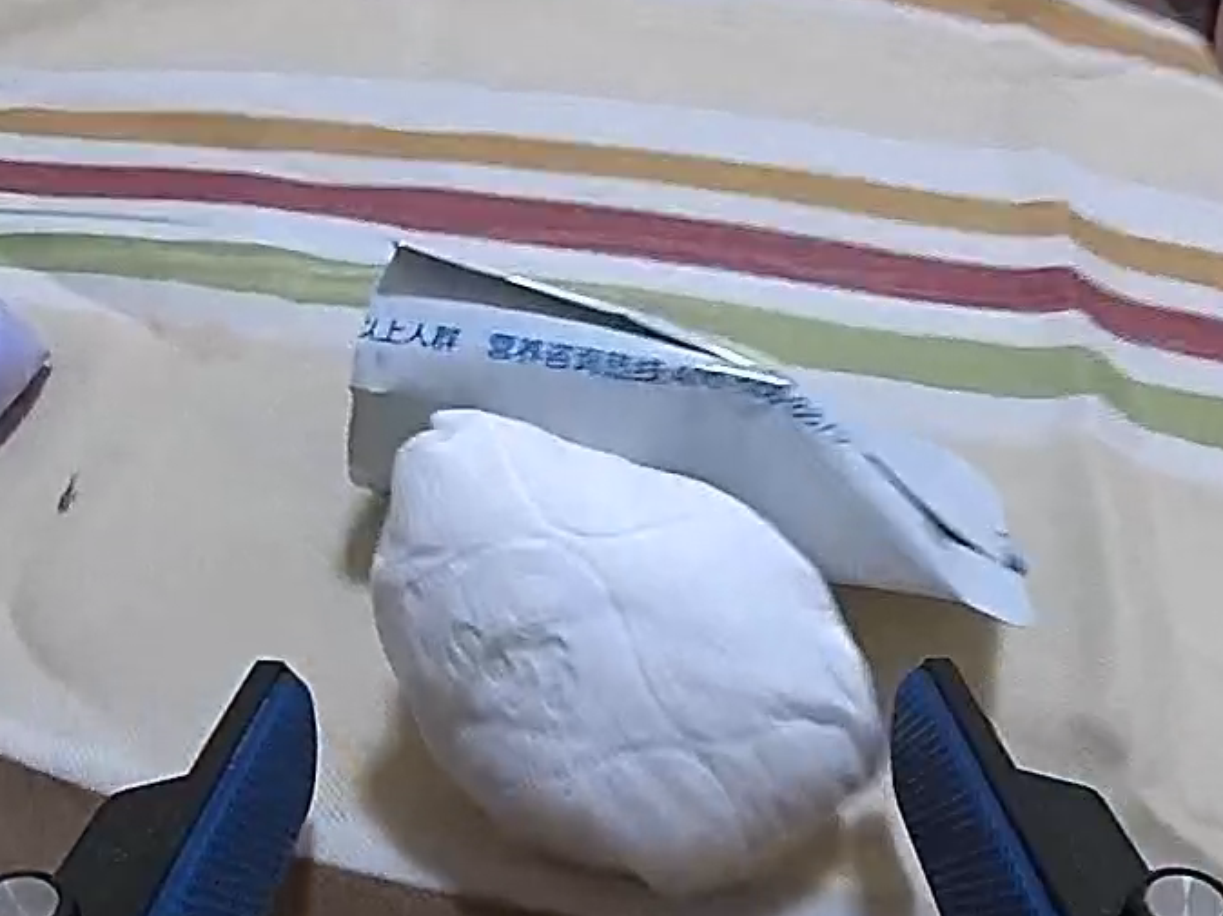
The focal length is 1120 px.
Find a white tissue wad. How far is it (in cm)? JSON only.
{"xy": [619, 661], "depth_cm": 10.7}
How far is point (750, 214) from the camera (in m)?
0.199
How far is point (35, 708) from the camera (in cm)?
13.4
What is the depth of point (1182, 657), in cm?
13.5
